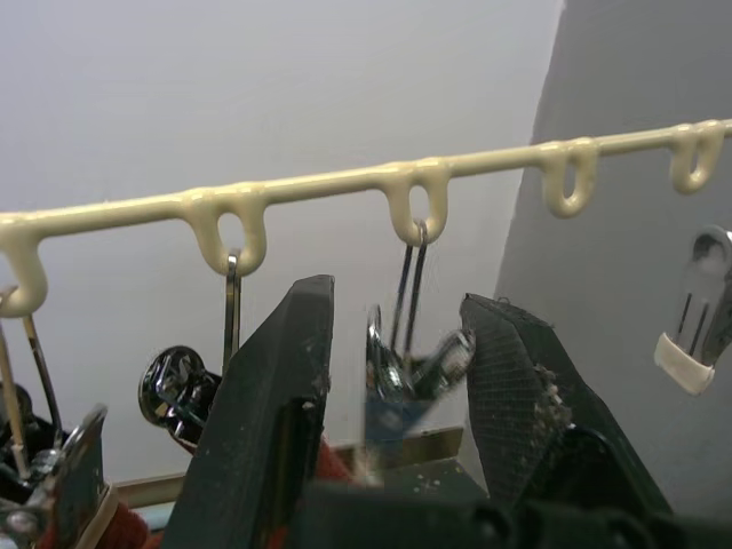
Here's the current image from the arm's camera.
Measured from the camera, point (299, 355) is 2.8 in away.
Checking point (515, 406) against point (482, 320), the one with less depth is point (515, 406).
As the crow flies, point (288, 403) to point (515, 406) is 1.4 in.
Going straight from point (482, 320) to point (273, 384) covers 1.9 in.
